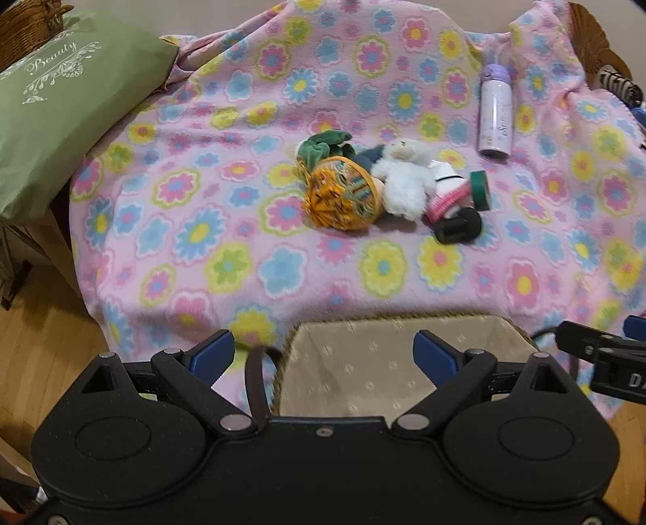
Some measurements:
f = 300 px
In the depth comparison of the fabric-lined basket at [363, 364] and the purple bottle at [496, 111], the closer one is the fabric-lined basket.
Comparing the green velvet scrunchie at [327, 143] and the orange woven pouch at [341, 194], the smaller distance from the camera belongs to the orange woven pouch.
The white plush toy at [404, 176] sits 31.3 cm from the camera.
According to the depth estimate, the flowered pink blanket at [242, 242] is 31.8 cm from the camera.
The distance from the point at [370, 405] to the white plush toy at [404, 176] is 25.1 cm.
